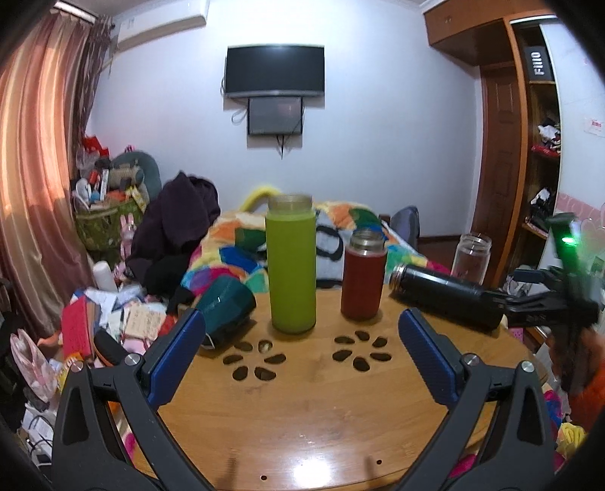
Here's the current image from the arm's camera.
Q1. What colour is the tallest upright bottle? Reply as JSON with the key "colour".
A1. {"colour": "green"}

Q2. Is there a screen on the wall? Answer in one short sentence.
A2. Yes, there is a screen on the wall.

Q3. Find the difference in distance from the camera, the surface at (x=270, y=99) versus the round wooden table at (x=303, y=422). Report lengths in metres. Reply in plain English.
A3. 1.27 m.

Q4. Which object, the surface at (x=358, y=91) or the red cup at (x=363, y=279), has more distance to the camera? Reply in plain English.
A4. I'd go with the surface at (x=358, y=91).

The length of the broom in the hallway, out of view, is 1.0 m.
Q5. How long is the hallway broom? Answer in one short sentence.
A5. The hallway broom is 1.0 m long.

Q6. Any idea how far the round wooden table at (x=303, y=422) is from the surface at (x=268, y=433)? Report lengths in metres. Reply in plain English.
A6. Around 0.04 m, point to point.

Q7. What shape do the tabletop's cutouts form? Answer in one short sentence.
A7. The cutouts form flower-like shapes.

